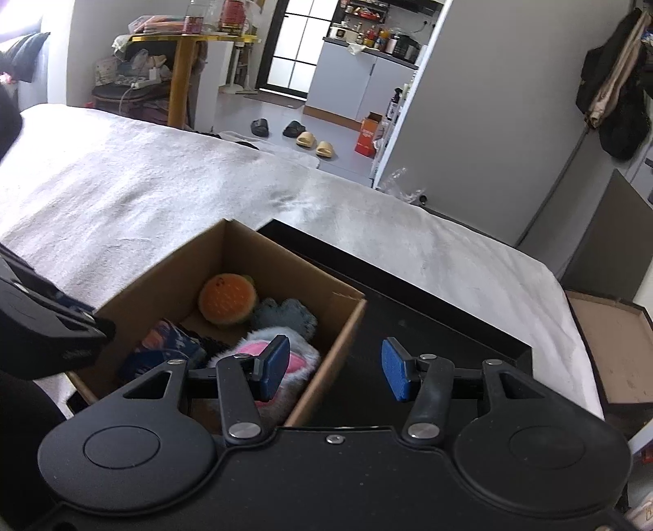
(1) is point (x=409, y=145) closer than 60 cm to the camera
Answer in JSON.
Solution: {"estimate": false}
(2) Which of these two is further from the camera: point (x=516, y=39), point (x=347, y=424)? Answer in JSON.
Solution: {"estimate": "point (x=516, y=39)"}
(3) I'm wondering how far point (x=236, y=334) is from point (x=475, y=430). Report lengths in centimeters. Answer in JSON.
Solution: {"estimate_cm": 25.6}
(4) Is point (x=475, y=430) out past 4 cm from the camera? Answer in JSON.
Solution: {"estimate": true}
